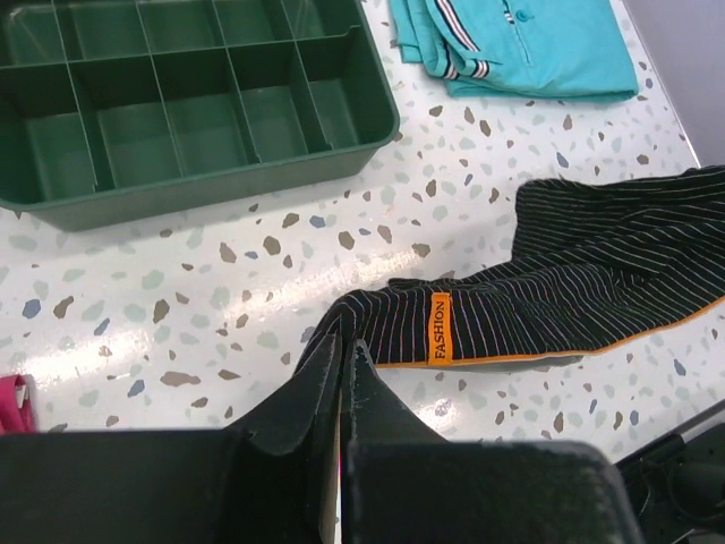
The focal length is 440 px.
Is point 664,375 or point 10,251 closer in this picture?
point 10,251

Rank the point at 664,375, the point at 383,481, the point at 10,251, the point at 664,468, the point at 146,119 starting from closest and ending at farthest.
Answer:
the point at 383,481 < the point at 10,251 < the point at 146,119 < the point at 664,468 < the point at 664,375

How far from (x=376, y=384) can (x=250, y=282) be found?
31.6 centimetres

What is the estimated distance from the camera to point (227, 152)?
1.358ft

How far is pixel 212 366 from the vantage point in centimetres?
37.5

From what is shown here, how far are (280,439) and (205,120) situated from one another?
0.411 metres

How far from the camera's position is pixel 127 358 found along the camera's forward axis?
0.359 meters

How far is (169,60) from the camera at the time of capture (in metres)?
0.359

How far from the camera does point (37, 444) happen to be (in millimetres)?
33

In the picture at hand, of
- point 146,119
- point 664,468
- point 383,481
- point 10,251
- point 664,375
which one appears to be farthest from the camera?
point 664,375

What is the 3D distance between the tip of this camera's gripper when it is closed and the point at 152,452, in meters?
0.117

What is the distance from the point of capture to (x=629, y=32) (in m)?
0.594

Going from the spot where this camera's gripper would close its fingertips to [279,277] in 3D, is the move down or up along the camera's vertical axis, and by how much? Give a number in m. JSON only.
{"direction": "up", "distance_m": 0.023}

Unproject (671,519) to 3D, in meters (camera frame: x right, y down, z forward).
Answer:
(0.302, 0.244, 0.438)

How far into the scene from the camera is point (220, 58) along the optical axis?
374 mm

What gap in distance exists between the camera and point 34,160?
36.6 centimetres

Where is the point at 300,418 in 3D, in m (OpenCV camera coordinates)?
(-0.013, 0.026, 0.081)

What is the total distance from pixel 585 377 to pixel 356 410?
455mm

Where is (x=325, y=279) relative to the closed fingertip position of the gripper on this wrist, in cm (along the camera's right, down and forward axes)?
(-3.3, -2.1, 26.8)

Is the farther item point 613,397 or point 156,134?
point 613,397

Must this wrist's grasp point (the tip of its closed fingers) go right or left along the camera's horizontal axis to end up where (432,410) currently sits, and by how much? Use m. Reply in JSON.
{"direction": "right", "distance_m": 0.067}

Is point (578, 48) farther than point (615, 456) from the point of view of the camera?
Yes

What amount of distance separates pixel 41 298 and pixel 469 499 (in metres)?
0.421

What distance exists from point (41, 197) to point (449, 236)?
0.368 metres

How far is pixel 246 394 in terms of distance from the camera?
1.238 ft

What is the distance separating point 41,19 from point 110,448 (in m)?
0.510

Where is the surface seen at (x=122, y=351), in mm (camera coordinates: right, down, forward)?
(-203, 62, 359)
